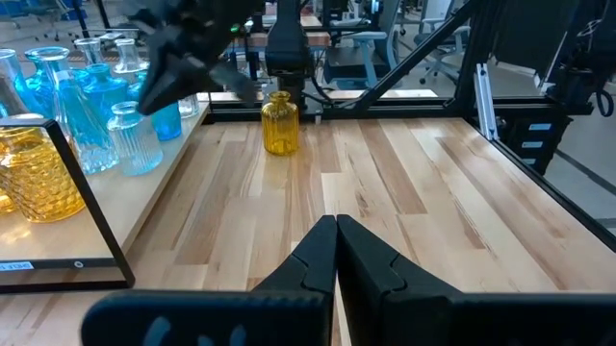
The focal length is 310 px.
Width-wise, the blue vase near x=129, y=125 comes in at 5 cm.
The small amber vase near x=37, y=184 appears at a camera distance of 31 cm.
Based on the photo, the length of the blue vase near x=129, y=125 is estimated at 9 cm.
